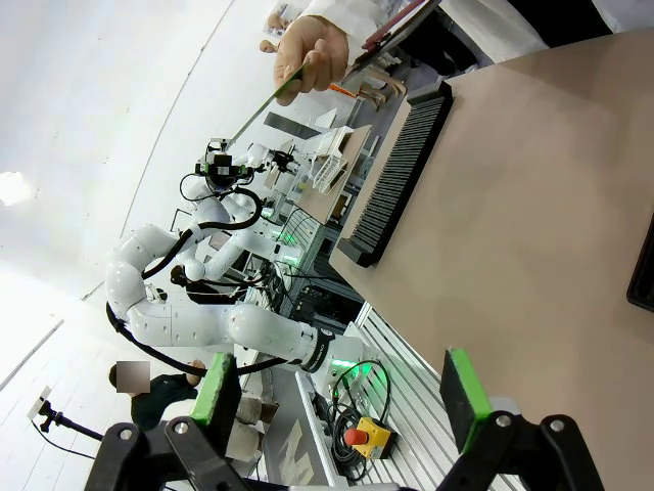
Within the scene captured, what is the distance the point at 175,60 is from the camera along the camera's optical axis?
13.786 ft

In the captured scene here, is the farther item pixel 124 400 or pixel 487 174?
pixel 124 400

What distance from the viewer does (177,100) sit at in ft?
14.409

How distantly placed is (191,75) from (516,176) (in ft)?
16.201

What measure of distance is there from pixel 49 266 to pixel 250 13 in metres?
4.509

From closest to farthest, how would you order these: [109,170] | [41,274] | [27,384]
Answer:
[27,384] → [41,274] → [109,170]

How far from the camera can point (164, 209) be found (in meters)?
4.813

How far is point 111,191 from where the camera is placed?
14.844 ft

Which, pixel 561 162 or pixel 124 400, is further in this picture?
pixel 124 400

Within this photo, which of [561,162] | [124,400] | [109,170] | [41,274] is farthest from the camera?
[109,170]

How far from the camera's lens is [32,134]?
3.860 m

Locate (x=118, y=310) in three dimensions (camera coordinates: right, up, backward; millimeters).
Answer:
(-536, -146, -823)

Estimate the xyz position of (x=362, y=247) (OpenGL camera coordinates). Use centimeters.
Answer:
(8.2, 1.4, -88.6)

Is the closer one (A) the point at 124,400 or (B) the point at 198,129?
(A) the point at 124,400

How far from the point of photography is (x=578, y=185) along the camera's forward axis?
1.286ft

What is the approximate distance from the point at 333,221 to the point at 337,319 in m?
0.777

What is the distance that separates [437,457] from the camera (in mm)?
607

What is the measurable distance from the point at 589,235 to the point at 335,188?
174.5cm

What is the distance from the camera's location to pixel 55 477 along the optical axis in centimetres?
164.0

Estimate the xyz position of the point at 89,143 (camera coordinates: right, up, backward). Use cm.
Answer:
(-333.1, 152.1, -420.6)

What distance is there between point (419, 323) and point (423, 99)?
0.586 meters

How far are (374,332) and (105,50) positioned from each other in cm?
522.8

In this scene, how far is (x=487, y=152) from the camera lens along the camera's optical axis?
0.604 m
